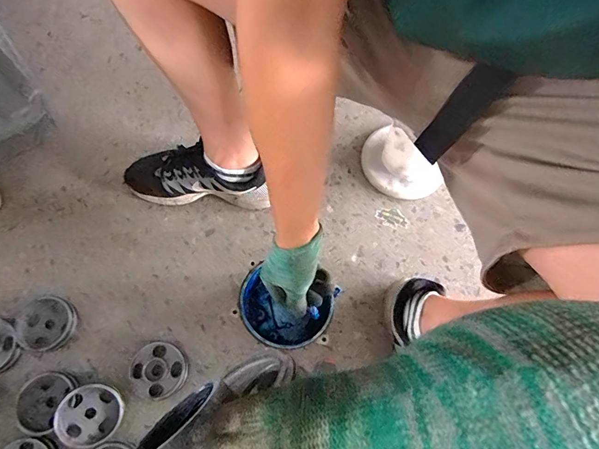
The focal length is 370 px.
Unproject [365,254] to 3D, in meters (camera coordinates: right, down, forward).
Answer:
(0.123, 0.057, 0.682)

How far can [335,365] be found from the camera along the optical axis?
600 mm

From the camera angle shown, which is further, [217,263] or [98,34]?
[98,34]

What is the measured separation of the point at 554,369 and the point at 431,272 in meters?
0.624

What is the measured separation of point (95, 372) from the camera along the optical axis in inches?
23.15

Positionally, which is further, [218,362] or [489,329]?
[218,362]

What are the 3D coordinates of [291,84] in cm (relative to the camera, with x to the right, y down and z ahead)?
(-0.7, -12.3, 33.2)

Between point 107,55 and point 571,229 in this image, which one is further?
point 107,55

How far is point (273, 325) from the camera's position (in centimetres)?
61.7

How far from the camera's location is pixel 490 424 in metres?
0.072

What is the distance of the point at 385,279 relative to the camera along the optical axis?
0.663m

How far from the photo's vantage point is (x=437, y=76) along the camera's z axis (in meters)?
0.343

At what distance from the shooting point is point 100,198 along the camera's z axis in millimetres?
710

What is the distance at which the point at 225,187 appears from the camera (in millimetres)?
637

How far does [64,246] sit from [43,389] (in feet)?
0.798

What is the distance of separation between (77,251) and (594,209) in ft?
2.429

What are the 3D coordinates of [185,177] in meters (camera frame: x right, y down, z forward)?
(-0.198, -0.081, 0.649)

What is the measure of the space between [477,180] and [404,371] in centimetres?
35.3

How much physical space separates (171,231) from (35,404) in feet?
1.120

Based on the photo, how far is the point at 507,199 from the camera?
341mm

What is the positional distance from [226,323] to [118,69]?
622 millimetres

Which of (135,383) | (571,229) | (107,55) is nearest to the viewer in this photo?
(571,229)

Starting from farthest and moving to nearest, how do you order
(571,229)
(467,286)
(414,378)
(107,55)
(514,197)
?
(107,55) > (467,286) > (514,197) > (571,229) > (414,378)
